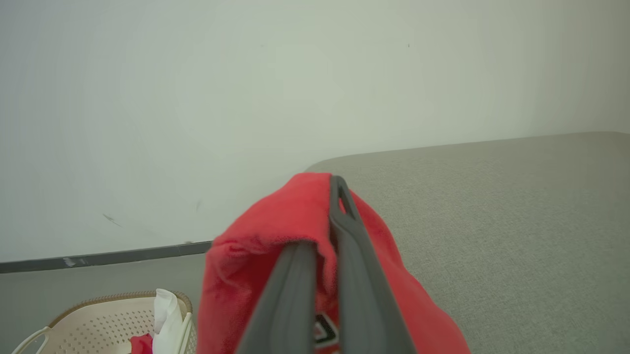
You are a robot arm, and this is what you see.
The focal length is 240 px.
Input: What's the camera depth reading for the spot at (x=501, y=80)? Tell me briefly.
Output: The depth is 59.9 cm.
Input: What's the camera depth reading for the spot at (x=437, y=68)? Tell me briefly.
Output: The depth is 57.6 cm.
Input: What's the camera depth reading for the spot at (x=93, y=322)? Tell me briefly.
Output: The depth is 50.1 cm.
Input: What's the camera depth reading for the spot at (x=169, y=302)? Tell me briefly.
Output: The depth is 46.4 cm.
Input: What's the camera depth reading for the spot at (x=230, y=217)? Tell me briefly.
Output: The depth is 76.4 cm.
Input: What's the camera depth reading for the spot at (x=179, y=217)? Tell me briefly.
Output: The depth is 74.3 cm.
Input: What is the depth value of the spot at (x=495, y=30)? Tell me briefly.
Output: 54.0 cm.
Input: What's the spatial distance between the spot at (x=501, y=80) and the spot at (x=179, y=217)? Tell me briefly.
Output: Straight line: 97.0 cm.
